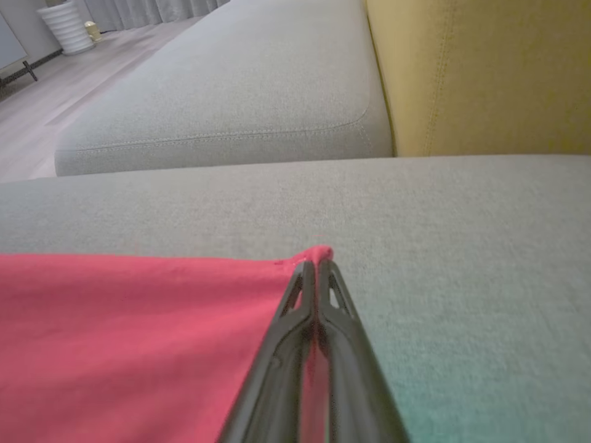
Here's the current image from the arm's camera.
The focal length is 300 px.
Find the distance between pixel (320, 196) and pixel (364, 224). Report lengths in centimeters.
5.0cm
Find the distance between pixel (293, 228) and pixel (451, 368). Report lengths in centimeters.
12.8cm
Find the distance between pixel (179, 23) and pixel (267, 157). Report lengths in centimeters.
347.2cm
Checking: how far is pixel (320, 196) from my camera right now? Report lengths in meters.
0.245m
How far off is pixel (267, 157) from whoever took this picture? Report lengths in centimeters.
44.4cm
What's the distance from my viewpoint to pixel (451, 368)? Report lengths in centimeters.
13.0cm
